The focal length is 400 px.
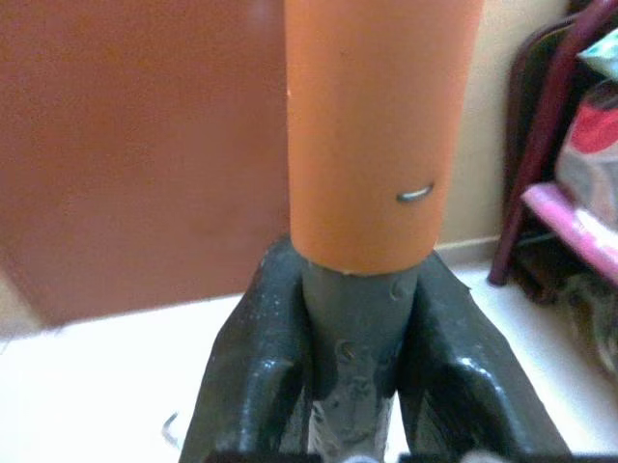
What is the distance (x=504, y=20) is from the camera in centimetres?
82.3

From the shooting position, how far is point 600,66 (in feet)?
2.380

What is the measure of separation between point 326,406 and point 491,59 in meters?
0.962

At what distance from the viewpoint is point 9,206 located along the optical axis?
0.864m

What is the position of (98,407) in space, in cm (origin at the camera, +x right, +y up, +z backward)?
(-48.6, -39.5, -88.5)

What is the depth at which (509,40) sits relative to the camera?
844 mm

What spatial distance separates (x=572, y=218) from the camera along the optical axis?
789mm

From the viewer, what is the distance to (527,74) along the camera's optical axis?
0.836 meters

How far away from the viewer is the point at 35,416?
2.882ft

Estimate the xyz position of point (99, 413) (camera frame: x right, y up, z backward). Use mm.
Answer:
(-475, -403, -873)

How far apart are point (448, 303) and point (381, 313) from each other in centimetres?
1.2

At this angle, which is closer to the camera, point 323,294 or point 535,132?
point 323,294

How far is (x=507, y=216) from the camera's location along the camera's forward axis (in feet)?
3.206

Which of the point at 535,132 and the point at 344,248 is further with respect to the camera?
the point at 535,132

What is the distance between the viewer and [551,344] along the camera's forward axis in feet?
3.025

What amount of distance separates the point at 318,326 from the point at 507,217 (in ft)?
3.384

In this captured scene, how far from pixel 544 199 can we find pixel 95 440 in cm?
108.6

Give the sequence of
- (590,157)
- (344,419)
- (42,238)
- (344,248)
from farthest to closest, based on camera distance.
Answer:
(42,238) > (590,157) > (344,419) > (344,248)

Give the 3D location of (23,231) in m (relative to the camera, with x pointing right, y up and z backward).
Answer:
(-0.665, 0.004, -0.899)

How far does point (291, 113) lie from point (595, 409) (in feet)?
3.345

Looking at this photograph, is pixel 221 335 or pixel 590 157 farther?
pixel 590 157

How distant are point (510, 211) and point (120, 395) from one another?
1.023 metres

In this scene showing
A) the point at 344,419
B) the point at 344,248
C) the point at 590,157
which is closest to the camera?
the point at 344,248
